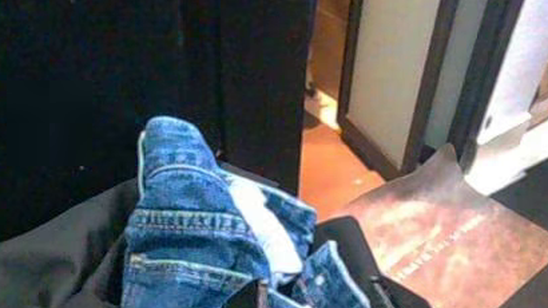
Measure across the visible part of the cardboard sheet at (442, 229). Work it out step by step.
True span ~ 32.8 cm
Edge pixels: (390, 180), (512, 294)
Span in pixels = sqrt((512 - 390)**2 + (294 - 180)**2) = 167 px
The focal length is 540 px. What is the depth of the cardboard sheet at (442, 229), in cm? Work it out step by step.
Depth = focal length * true span / span in pixels = 540 * 32.8 / 167 = 106.1 cm
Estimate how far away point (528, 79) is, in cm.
116.8
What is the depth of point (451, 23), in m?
0.961
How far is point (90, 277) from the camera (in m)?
0.344
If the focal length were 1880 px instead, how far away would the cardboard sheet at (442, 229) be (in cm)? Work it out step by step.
Depth = focal length * true span / span in pixels = 1880 * 32.8 / 167 = 369.2 cm
